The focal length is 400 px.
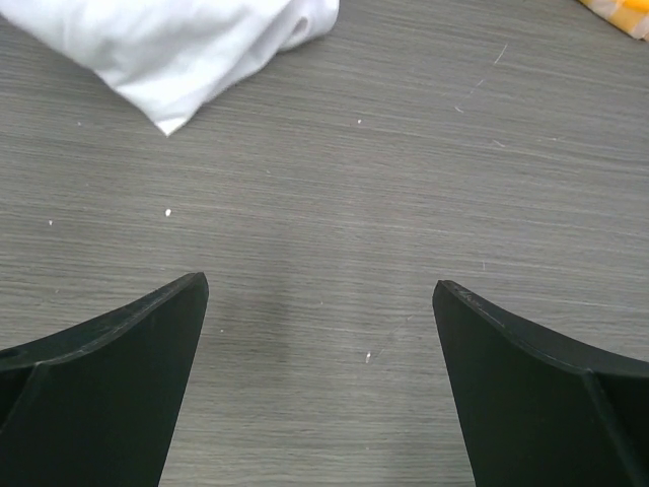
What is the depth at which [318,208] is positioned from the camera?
1.038 feet

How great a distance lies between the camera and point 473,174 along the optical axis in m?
0.347

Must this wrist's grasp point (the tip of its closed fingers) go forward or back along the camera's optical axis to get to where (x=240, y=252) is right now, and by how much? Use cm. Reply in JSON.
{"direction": "forward", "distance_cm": 15.0}

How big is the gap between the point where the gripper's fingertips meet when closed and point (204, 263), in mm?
168

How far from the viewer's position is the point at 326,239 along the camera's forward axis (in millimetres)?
312

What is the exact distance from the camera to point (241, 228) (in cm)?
30.3

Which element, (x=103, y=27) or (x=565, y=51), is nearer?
(x=103, y=27)

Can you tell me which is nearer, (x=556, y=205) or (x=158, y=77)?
(x=158, y=77)

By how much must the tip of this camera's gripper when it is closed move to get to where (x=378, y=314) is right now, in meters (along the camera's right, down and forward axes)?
(0.044, 0.037, 0.159)

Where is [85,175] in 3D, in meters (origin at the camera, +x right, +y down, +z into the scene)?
(-0.178, -0.050, 0.291)

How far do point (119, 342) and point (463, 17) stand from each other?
1.367ft

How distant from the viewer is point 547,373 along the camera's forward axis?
75 millimetres

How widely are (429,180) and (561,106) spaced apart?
0.537 feet

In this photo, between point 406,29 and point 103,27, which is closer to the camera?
point 103,27

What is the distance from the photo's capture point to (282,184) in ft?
1.033

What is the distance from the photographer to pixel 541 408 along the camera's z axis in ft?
0.254

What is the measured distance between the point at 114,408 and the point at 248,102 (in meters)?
0.282

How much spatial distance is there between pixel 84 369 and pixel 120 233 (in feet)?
0.777

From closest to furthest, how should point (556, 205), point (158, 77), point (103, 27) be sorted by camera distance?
point (103, 27) → point (158, 77) → point (556, 205)

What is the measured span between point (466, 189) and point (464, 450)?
210 mm

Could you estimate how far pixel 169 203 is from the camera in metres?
0.297

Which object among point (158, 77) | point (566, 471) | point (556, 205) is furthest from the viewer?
point (556, 205)

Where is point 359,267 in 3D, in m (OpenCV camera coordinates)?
(0.026, 0.019, 0.313)

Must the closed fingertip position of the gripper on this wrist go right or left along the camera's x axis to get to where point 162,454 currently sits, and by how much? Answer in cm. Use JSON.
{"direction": "left", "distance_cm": 4.4}

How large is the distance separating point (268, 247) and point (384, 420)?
15.6cm

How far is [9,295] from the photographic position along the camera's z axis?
0.267m

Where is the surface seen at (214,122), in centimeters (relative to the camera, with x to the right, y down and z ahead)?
(-8.9, -9.6, 31.5)
